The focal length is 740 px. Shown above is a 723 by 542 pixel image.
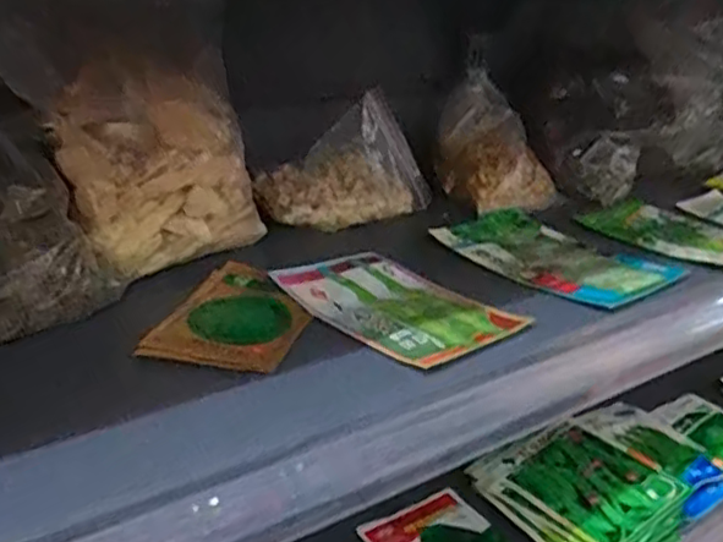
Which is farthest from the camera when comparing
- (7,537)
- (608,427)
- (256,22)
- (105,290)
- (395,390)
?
(608,427)

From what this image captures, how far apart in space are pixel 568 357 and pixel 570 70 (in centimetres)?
48.6

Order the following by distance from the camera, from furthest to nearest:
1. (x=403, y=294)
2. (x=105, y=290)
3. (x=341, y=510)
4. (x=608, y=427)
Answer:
(x=608, y=427), (x=403, y=294), (x=105, y=290), (x=341, y=510)

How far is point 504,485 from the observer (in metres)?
0.808

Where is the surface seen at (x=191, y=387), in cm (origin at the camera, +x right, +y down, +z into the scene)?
(-10.6, 7.2, 46.0)

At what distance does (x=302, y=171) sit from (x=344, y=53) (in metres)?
0.184

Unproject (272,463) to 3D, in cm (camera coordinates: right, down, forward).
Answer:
(-4.8, 10.3, 39.8)

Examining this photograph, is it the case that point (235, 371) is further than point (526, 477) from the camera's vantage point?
No

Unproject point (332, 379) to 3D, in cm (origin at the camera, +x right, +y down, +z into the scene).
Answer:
(-1.9, 7.0, 47.8)

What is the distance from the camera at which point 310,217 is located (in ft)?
2.412

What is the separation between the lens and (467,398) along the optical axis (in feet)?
1.569

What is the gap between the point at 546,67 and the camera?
0.884 metres

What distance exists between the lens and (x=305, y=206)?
2.404 feet

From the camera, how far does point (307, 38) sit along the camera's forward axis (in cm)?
76.2

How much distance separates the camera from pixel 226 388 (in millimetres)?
462

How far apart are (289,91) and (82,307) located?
370mm

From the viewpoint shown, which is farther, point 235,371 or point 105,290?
point 105,290

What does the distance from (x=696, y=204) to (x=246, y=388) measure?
648mm

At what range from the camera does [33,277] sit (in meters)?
0.494

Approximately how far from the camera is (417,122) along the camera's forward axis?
2.713ft

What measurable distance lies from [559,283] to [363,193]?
222 mm
